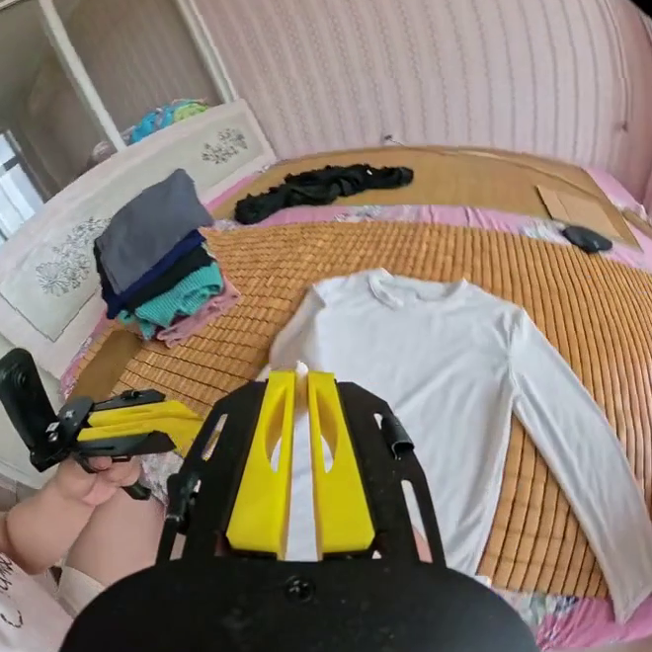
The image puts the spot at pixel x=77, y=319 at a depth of 34.3 inches.
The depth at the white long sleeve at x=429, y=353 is 20.2 inches.
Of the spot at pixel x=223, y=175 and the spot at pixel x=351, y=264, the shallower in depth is the spot at pixel x=351, y=264.
